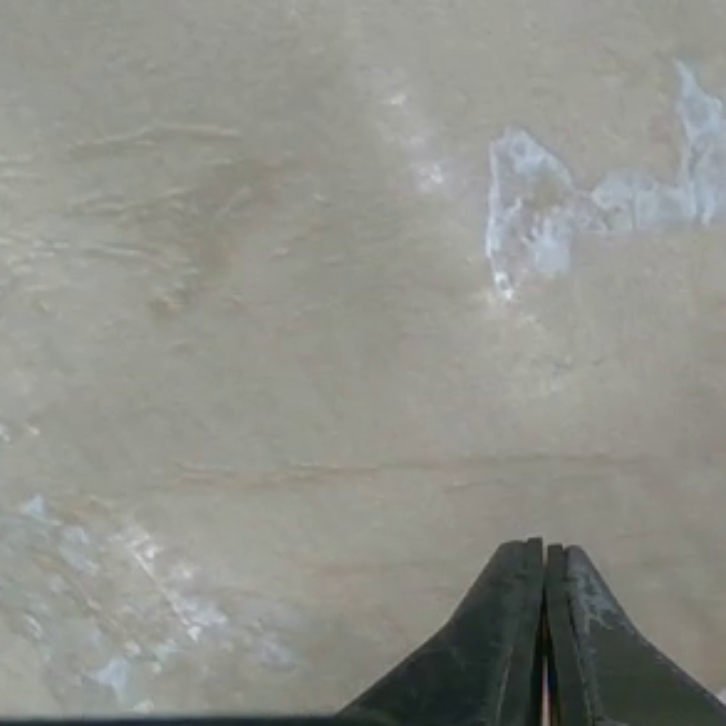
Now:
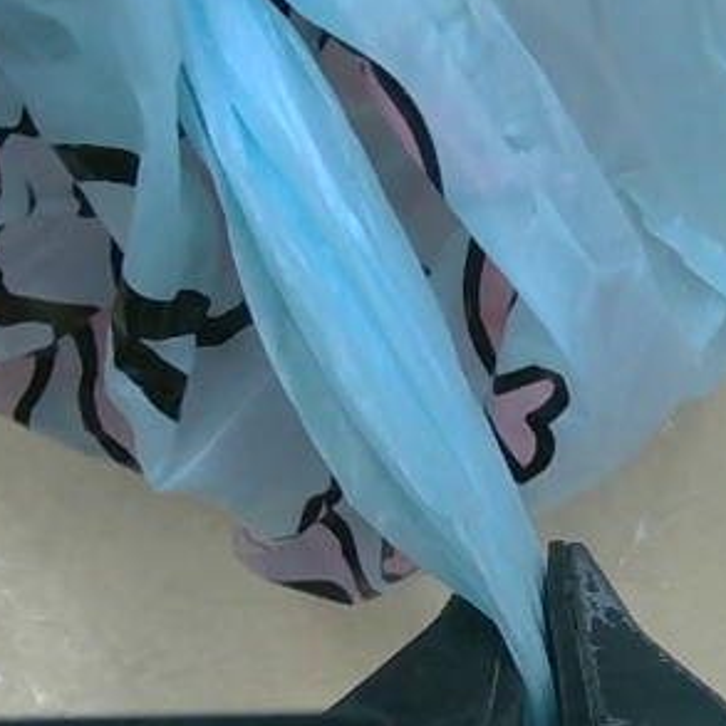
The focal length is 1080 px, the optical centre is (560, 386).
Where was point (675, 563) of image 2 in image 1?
out of view
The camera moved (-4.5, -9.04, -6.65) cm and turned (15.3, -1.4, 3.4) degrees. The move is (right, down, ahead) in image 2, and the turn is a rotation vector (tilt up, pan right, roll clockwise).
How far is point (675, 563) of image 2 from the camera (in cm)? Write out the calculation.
Same point in image 1: out of view, so can't triangulate
Depth ≈ 27.8 cm
